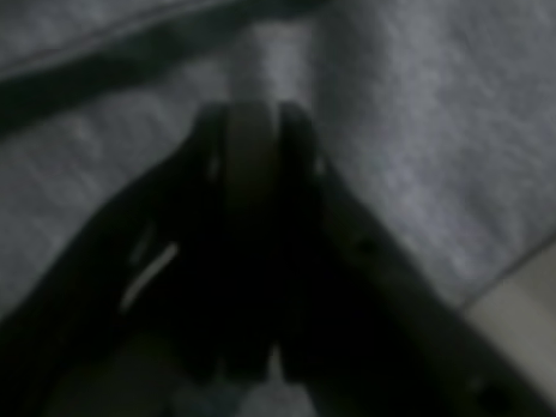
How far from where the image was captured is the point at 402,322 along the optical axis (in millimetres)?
70

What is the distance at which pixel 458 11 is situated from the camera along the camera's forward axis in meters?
0.149

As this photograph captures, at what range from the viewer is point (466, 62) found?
0.148m

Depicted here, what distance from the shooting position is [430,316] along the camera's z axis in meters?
0.071

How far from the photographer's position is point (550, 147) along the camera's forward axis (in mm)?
150

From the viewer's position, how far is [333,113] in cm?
13.3

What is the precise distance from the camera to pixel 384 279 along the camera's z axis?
0.075 meters
